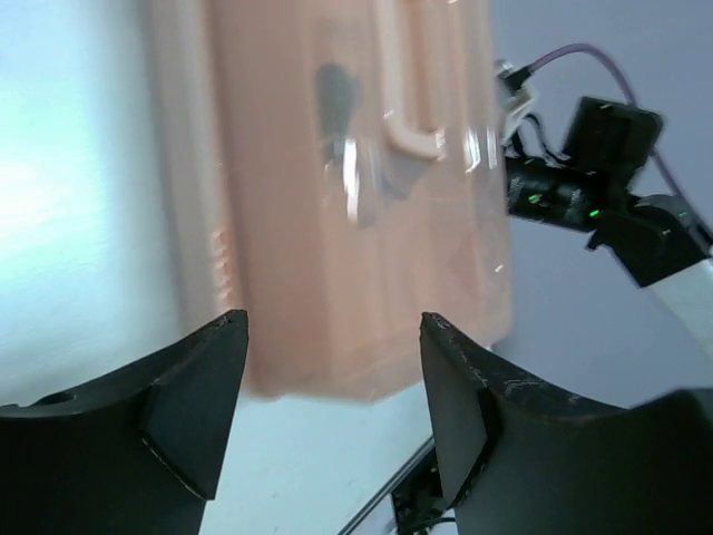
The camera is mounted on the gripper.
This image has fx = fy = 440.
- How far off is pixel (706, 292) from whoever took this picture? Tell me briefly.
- Maybe 348 millimetres.
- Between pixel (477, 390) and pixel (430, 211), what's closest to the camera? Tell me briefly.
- Pixel (477, 390), I think.
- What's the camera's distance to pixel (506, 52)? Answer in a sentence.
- Its depth is about 677 millimetres.
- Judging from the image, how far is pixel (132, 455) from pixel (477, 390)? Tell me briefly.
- About 62 millimetres.
